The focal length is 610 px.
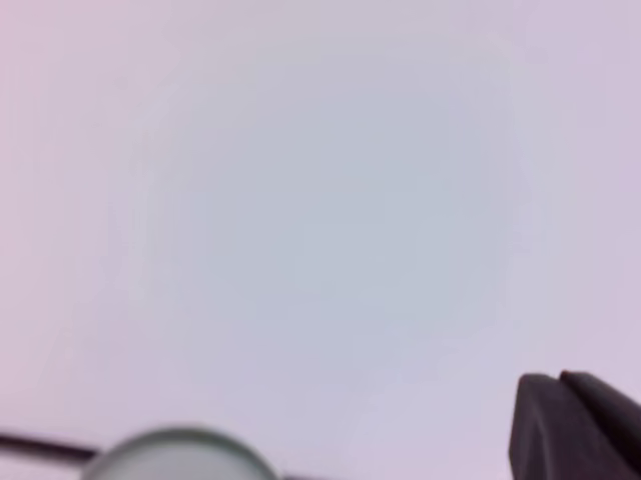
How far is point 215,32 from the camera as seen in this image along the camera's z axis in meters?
0.533

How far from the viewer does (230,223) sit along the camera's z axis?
21.53 inches

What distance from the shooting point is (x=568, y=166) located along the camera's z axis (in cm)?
53.0

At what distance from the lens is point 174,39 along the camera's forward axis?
534mm

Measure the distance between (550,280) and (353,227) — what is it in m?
0.179

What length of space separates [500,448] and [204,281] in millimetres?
308

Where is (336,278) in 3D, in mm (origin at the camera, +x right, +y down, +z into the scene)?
(23, 19, 545)

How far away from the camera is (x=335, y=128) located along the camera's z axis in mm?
534

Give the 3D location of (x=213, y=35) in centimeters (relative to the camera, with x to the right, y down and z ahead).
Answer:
(-8.4, -19.4, 53.4)

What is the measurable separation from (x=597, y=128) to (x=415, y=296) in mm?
211

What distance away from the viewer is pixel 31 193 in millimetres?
548

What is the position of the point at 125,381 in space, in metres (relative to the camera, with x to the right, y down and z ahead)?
(-0.168, 0.113, 0.558)

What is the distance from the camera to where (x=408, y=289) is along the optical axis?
54.3cm

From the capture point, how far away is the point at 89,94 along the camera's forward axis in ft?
1.788

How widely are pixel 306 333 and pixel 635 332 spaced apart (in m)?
0.290

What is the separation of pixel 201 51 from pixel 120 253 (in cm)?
19.2

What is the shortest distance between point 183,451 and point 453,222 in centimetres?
29.5

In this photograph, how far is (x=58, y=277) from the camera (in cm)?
55.2
